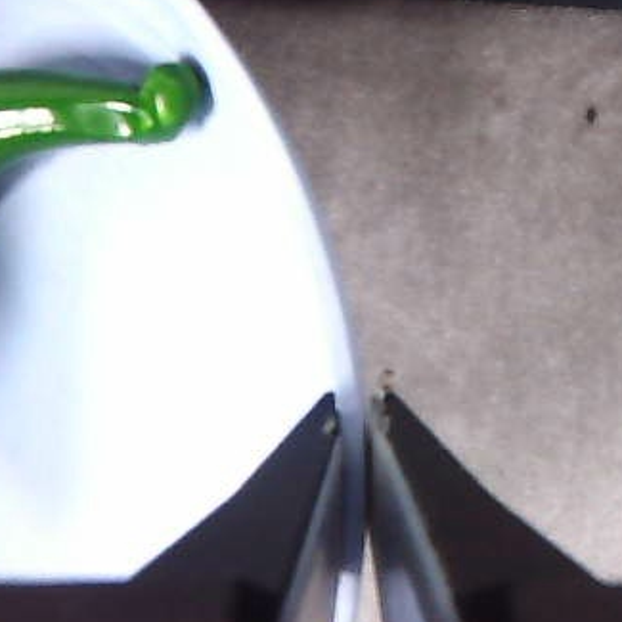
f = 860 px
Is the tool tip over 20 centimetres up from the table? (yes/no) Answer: no
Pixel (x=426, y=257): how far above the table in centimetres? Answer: 0.0 centimetres
